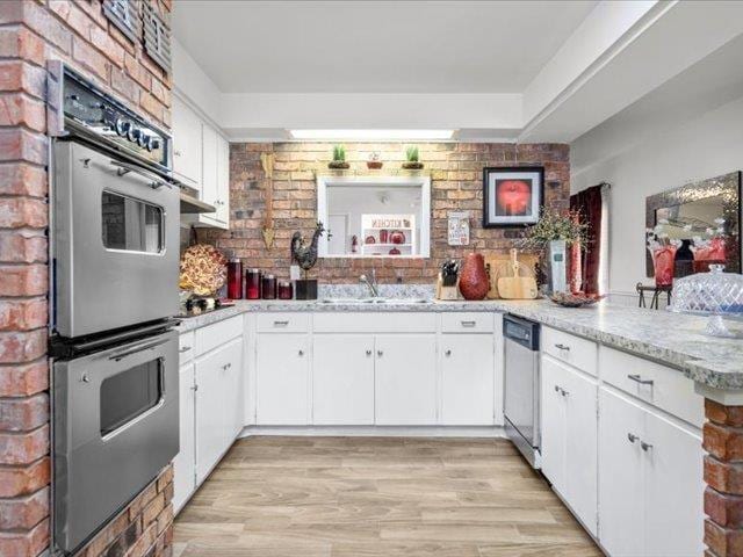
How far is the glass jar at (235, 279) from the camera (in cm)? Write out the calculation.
Endpoints: (235, 258), (234, 300)
Physical size ≈ 32.3 cm
Size in the image = √((235 - 234)² + (300 - 258)²) = 42 px
Focal length ≈ 460 px
Depth = focal length · physical size / size in the image = 460 · 32.3 / 42 = 353.8 cm
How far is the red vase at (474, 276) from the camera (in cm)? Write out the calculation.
Endpoints: (474, 252), (474, 300)
Physical size ≈ 35.9 cm
Size in the image = 300 - 252 = 48 px
Depth = focal length · physical size / size in the image = 460 · 35.9 / 48 = 344.0 cm
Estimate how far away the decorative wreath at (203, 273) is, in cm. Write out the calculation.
Endpoints: (203, 243), (203, 295)
Physical size ≈ 29.6 cm
Size in the image = 295 - 243 = 52 px
Depth = focal length · physical size / size in the image = 460 · 29.6 / 52 = 261.8 cm
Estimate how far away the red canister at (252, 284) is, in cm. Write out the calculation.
Endpoints: (252, 268), (252, 299)
Physical size ≈ 24.2 cm
Size in the image = 299 - 268 = 31 px
Depth = focal length · physical size / size in the image = 460 · 24.2 / 31 = 359.1 cm
